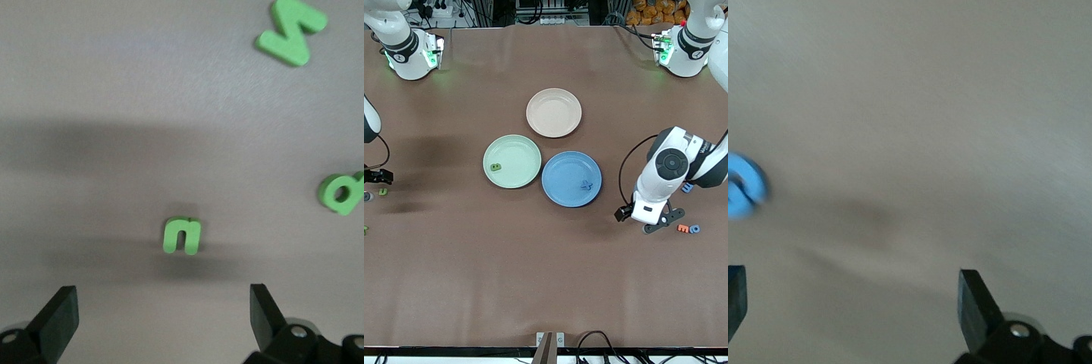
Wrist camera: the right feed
Prompt: which direction should the robot hand go, and how much, to face the blue letter near <734, 186> straight on
Response: 6.5 cm to the left, 4.0 cm up.

Prompt: In gripper-forward terms, how far away is the blue letter near <734, 186> from the tips?
Response: 3.1 cm.

